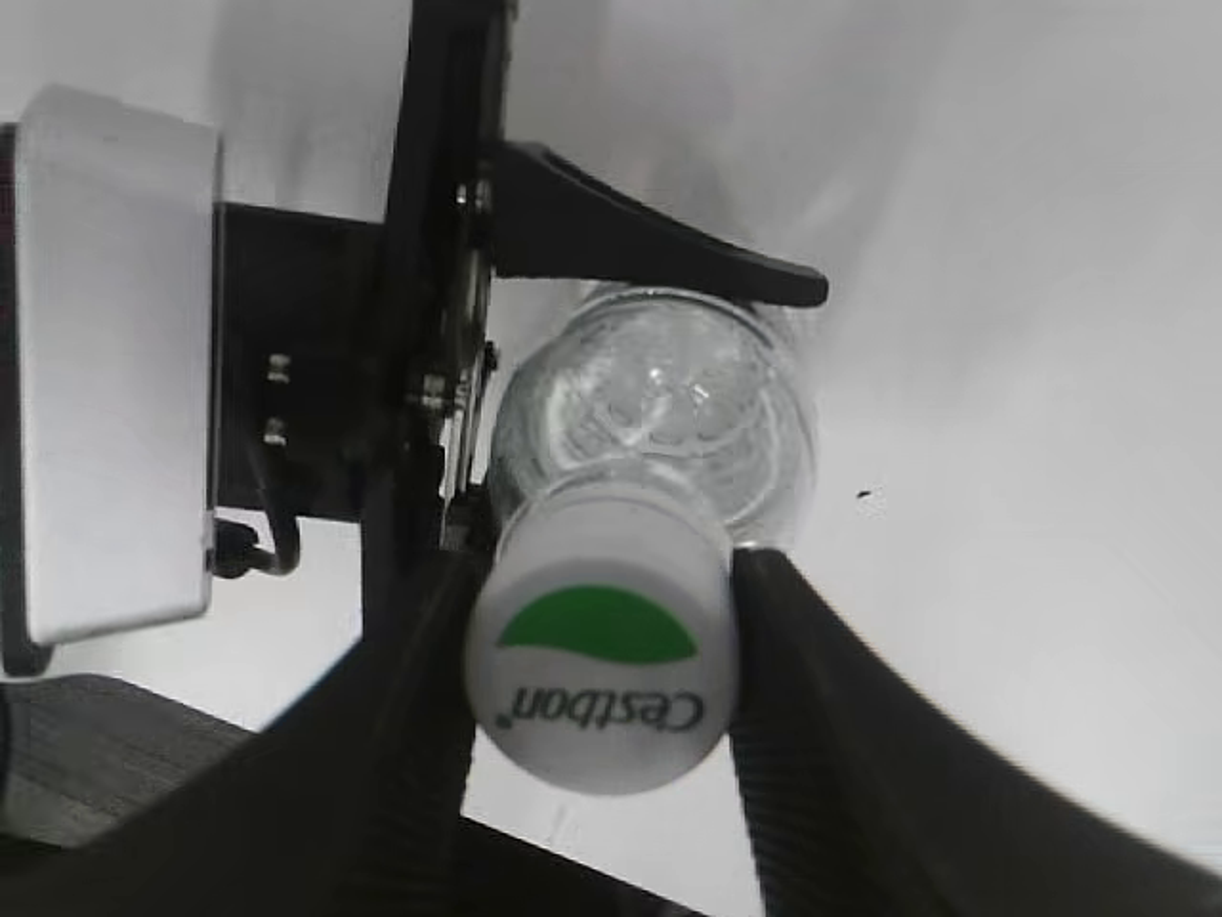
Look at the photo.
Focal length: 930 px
Measure the width of the white cap at <602, 661> from the image.

0.029 m.

